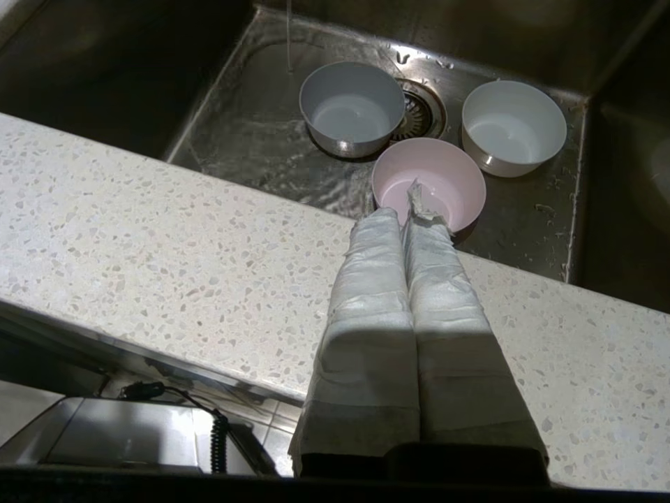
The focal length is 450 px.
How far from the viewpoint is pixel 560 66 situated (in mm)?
560

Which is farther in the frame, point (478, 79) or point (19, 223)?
point (478, 79)

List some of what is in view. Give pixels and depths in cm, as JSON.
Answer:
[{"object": "counter", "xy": [116, 230], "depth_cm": 23.9}, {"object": "drain strainer", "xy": [419, 117], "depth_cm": 56.6}, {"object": "blue-grey bowl", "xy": [352, 107], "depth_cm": 57.2}, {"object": "pink bowl", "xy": [440, 178], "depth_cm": 51.9}]

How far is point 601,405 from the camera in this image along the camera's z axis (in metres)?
0.21

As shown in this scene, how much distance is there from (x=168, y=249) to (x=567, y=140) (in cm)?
52.8

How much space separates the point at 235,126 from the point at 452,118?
0.902 feet

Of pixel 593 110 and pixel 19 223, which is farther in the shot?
pixel 593 110

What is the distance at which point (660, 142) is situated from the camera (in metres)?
0.40

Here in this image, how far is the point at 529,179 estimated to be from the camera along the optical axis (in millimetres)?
534

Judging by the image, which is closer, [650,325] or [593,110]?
[650,325]

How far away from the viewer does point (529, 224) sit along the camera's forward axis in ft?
1.67

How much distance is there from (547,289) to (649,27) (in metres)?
0.43

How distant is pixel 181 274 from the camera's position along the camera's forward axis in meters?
0.23

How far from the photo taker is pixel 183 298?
0.23 meters

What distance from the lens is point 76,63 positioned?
381mm

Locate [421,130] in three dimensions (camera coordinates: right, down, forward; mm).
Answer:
(110, -151, 558)

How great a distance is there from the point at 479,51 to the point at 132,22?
1.360ft

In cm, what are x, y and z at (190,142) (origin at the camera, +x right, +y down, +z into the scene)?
(-17.5, -13.3, 55.6)
